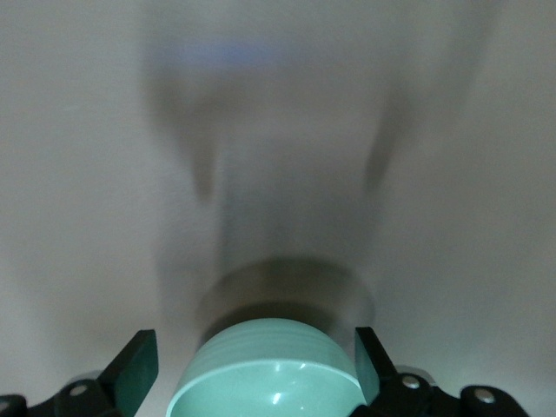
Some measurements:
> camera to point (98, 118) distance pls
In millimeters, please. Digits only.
167
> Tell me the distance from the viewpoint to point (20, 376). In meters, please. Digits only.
0.26
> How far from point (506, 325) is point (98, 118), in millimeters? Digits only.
308
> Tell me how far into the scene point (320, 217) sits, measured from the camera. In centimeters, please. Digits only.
20
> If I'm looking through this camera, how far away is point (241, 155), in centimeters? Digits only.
18
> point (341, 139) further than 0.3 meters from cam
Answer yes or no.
no
